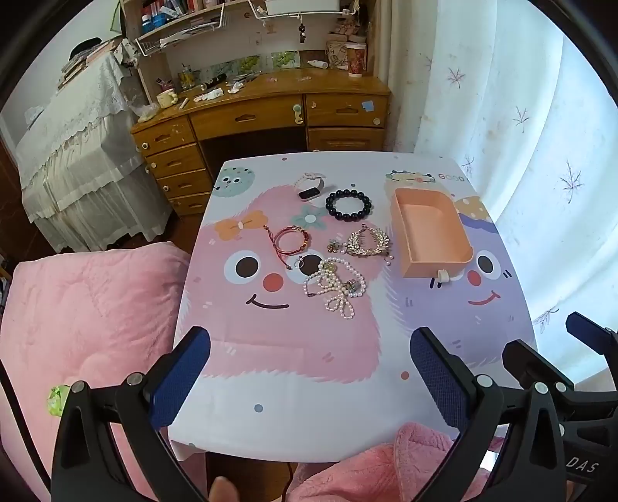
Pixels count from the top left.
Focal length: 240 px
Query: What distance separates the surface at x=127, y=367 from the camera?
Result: 43 centimeters
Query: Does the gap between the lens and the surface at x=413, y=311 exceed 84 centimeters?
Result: nope
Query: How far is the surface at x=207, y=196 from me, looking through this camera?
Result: 119 centimeters
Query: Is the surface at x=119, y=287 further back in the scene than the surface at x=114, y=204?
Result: nope
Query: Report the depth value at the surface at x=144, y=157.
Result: 91 centimeters
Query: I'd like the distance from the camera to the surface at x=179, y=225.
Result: 133 centimeters
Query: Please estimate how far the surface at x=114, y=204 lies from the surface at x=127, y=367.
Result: 107 centimeters
